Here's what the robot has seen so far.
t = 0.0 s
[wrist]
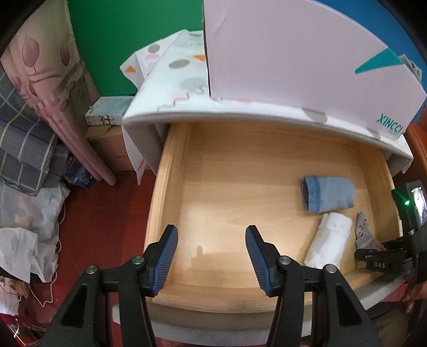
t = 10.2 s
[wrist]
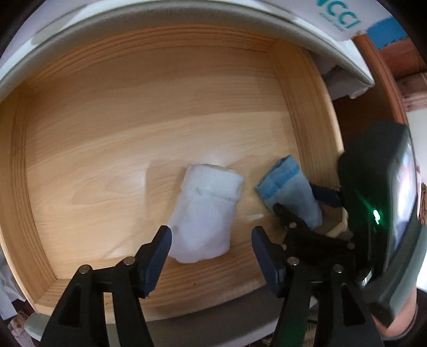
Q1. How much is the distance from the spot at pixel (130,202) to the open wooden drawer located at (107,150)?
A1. 66 mm

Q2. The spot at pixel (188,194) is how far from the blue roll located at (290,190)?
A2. 109 mm

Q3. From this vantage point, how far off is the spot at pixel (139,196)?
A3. 165 mm

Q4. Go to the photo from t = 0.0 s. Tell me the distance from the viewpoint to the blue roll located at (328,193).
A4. 202 mm

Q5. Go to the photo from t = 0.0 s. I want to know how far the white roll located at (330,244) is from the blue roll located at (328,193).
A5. 77 mm

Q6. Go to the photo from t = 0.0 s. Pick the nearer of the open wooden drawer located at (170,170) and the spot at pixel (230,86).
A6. The spot at pixel (230,86)

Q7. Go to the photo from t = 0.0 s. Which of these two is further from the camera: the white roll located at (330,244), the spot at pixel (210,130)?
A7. The spot at pixel (210,130)

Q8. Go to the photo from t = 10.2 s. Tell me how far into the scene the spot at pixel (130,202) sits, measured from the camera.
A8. 162 mm

